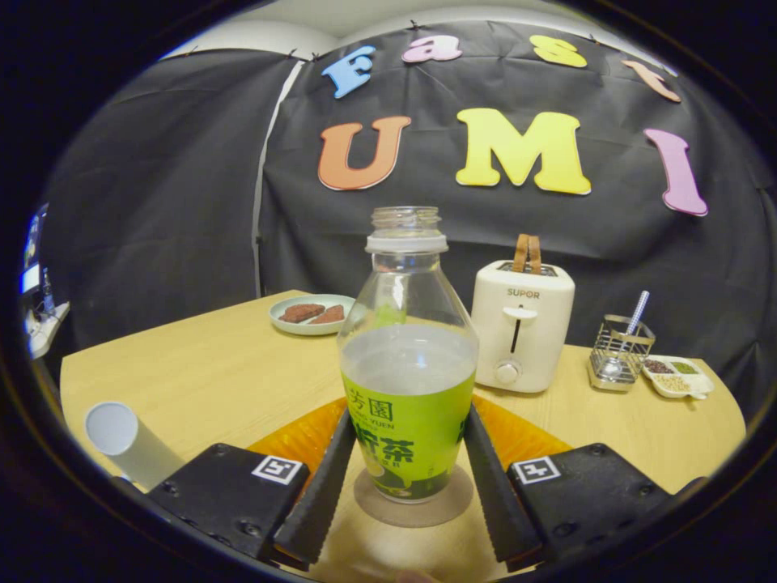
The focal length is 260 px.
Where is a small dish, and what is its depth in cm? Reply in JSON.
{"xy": [328, 300], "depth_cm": 61.7}
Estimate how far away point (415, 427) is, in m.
0.098
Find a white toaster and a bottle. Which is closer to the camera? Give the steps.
White toaster: pixel (522, 300), depth ≈ 27.9 cm
Bottle: pixel (407, 338), depth ≈ 9.8 cm
Comparison: 9.8 < 27.9
Closer to the camera: bottle
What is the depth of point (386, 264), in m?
0.103
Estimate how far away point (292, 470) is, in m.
0.062
